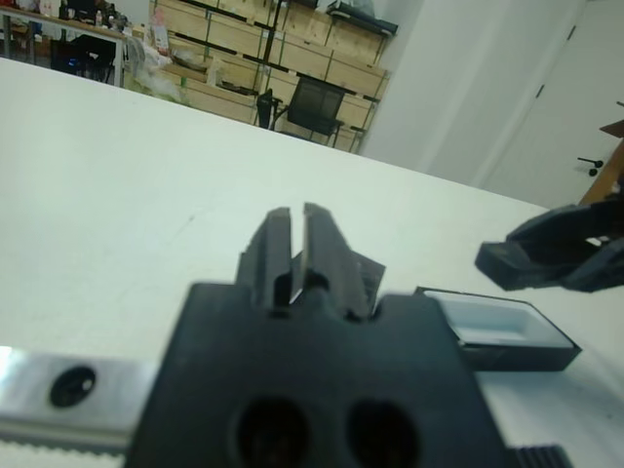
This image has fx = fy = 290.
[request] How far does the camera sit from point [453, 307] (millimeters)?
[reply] 194
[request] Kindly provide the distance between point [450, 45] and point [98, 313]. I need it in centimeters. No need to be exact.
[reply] 311
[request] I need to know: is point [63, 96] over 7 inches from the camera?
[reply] Yep
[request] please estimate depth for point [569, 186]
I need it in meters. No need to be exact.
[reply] 2.08
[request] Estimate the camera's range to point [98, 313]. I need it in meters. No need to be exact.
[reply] 0.13
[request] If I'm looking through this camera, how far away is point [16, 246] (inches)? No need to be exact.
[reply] 6
